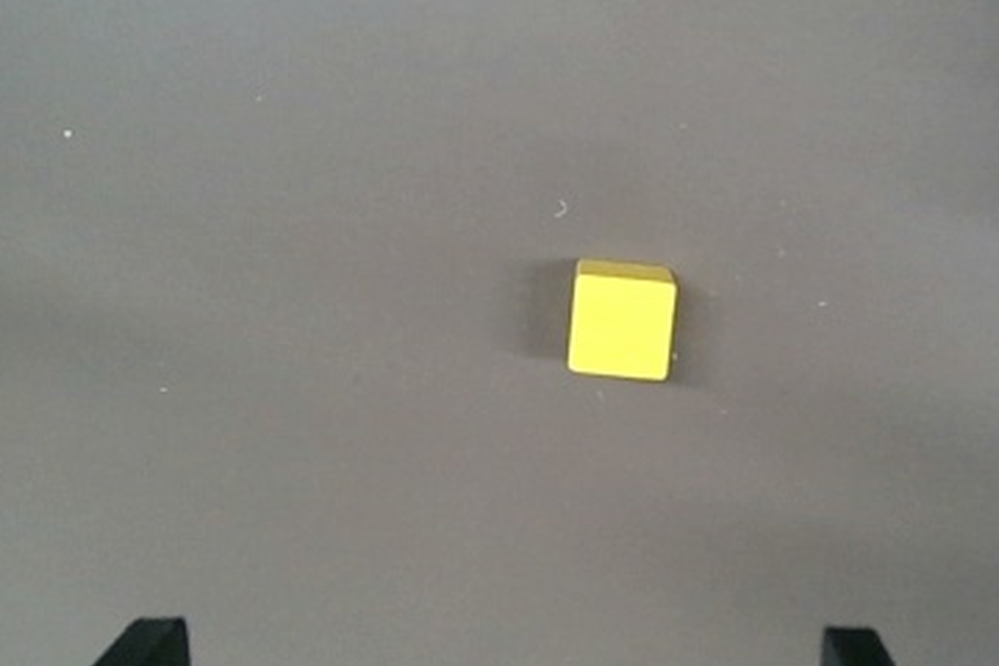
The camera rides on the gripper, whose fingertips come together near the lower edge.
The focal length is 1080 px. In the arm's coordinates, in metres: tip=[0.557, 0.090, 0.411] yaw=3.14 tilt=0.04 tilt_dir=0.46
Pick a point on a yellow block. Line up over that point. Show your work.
Yellow block: at (625, 301)
Going straight down, the gripper lands at: (584, 283)
Offset right in the picture ~ 0.020 m
Offset up in the picture ~ -0.009 m
Picture right, in the arm's axes = (cos(yaw), sin(yaw)) = (cos(3.14), sin(3.14)) = (-1.000, 0.002)
Picture up, in the arm's axes = (-sin(yaw), cos(yaw)) = (-0.002, -1.000)
Move = offset right * picture right + offset up * picture up = 0.020 * (-1.000, 0.002) + (-0.009) * (-0.002, -1.000) = (-0.020, 0.009) m
Goal = tip + move = (0.557, 0.090) + (-0.020, 0.009) = (0.537, 0.099) m
Distance to move = sqrt((-0.020)**2 + 0.009**2) = 0.022 m
Lined up before moving (within 0.02 m)? 0.022 >= 0.02, so no
